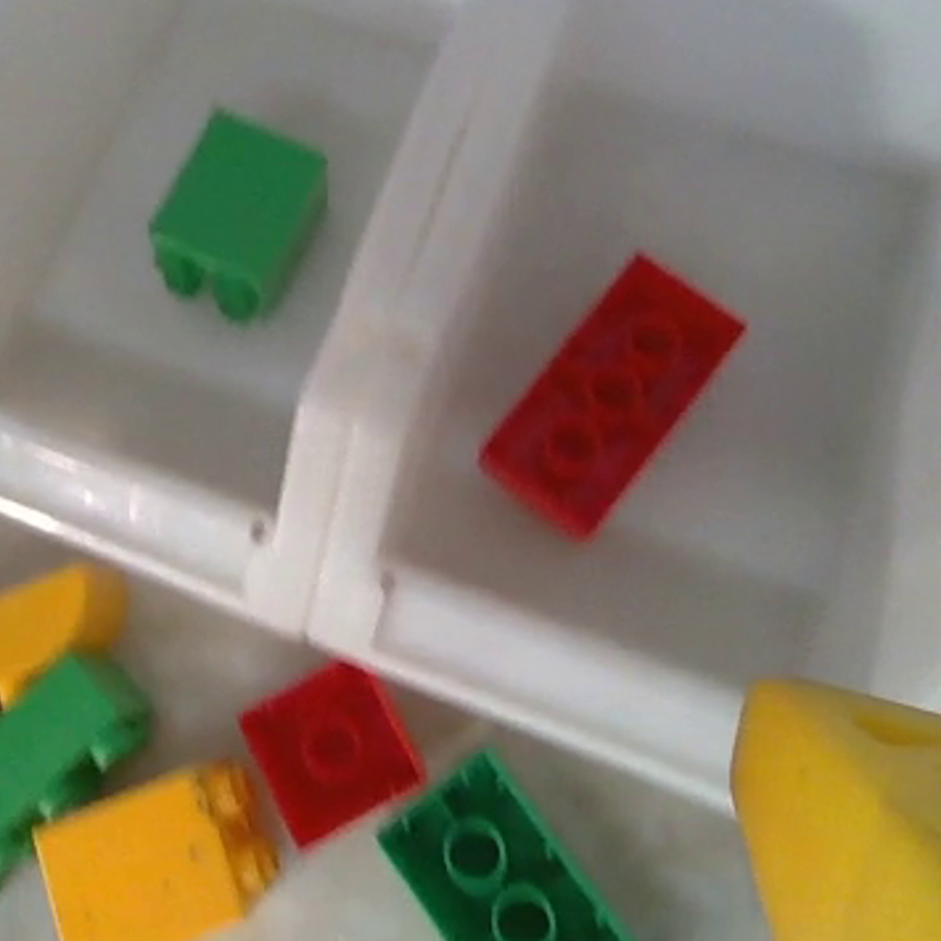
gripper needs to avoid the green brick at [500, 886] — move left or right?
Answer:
left
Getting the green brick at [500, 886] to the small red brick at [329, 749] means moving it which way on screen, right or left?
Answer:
left
